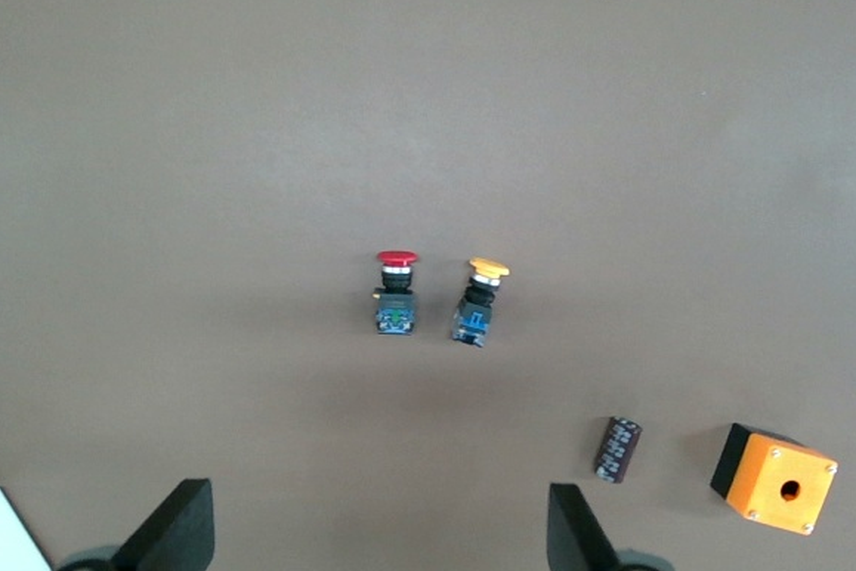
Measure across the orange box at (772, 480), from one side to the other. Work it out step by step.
True size ≈ 8.4 cm
Edge pixels: (757, 521), (787, 441)
Size in pixels = √((787 − 757)² + (521 − 441)²) = 85 px
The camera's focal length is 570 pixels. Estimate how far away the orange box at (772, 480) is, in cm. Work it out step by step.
Distance = focal length × true size ÷ size in pixels = 570 × 8.4 ÷ 85 = 56.3 cm
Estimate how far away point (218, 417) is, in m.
0.580
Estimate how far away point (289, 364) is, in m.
0.576
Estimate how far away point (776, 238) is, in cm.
58.0
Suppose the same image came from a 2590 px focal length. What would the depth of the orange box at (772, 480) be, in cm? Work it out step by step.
Distance = focal length × true size ÷ size in pixels = 2590 × 8.4 ÷ 85 = 256.0 cm
